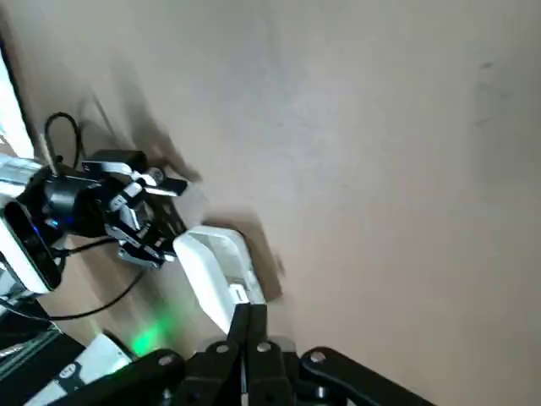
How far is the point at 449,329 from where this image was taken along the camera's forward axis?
25.2cm

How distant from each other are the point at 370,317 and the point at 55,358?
1461 millimetres

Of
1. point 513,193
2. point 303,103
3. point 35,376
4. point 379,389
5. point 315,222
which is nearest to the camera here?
point 379,389

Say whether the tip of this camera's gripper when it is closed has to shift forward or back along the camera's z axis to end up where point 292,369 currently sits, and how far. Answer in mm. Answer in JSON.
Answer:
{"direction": "back", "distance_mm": 51}

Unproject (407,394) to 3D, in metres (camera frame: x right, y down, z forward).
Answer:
(0.035, 0.050, 0.085)

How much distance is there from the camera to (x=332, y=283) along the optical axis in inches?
11.72

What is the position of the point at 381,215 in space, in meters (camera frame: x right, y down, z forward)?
(0.079, 0.008, 0.234)

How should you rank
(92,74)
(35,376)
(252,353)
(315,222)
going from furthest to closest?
(35,376) > (92,74) > (315,222) > (252,353)

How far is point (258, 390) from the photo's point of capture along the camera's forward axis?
0.081 metres

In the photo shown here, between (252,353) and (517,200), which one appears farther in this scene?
(517,200)

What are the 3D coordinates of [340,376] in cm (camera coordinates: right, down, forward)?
(1.9, 4.9, 9.2)

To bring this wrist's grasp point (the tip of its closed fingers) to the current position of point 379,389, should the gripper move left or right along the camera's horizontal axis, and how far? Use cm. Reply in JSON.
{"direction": "right", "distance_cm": 3.7}

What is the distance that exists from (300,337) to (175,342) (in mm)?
339

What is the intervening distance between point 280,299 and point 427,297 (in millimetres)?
158

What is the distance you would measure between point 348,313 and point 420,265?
0.318ft

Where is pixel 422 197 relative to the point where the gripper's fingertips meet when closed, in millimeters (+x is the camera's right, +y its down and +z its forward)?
(106, -59, 55)

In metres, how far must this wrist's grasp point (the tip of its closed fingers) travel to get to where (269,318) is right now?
0.246

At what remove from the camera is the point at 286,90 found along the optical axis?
0.224 meters

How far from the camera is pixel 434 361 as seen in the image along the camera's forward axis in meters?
0.278

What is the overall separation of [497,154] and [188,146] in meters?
0.244

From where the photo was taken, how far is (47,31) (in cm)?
33.9

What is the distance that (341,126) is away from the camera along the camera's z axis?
0.216 m

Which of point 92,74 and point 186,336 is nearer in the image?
point 92,74

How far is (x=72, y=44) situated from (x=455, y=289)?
0.411 metres

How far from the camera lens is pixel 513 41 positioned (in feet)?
0.489

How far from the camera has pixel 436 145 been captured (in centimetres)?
19.0

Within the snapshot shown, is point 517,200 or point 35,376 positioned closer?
point 517,200
